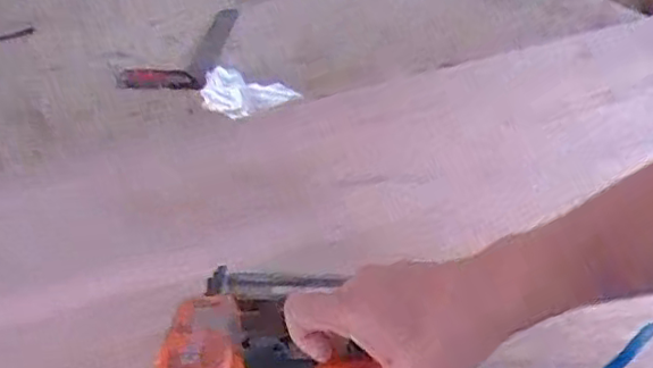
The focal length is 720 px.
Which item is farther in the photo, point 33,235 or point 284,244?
point 284,244

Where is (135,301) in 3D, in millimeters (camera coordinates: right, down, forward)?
(-157, 96, 585)

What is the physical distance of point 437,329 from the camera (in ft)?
1.421

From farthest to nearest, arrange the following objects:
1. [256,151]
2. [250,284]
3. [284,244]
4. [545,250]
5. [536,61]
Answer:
[536,61], [256,151], [284,244], [250,284], [545,250]

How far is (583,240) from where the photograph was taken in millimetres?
433

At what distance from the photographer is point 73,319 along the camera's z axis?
56.1 centimetres

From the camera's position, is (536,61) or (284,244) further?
(536,61)

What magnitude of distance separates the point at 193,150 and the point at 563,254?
0.418 meters

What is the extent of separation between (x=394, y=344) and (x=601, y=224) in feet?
0.464

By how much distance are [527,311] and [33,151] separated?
690 millimetres

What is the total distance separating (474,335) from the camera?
0.436 m

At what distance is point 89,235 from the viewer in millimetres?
625

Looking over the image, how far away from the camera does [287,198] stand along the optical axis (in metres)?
0.707

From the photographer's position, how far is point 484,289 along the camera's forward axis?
43.6 cm

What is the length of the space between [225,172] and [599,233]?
1.269 feet

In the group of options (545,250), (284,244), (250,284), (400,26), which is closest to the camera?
(545,250)

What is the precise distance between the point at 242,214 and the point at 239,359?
0.236 metres

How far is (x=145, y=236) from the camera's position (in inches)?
25.26

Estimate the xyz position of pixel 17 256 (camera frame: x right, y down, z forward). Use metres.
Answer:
(-0.261, 0.061, 0.598)

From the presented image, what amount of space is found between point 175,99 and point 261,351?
54.3cm

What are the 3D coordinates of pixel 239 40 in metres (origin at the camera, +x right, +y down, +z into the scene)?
(-0.151, -0.248, 1.241)

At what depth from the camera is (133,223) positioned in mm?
643

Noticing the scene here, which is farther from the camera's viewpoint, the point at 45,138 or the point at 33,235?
the point at 45,138
